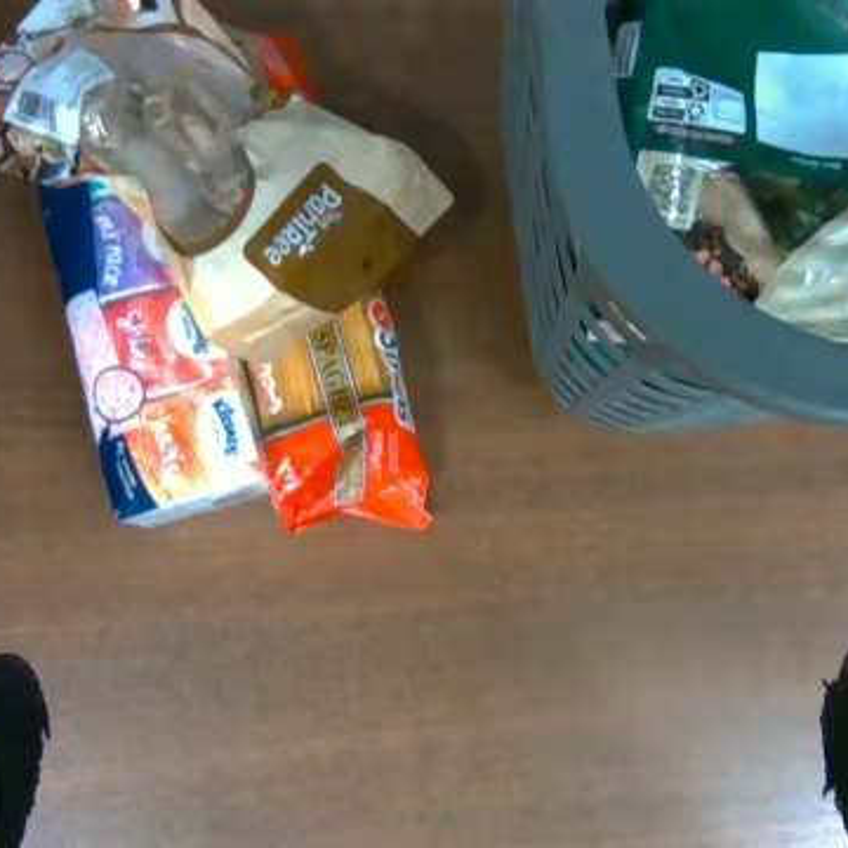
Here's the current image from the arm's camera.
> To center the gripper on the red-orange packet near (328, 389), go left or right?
left
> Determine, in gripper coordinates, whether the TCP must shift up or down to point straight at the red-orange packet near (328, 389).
down
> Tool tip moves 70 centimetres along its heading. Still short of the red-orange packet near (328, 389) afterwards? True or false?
false
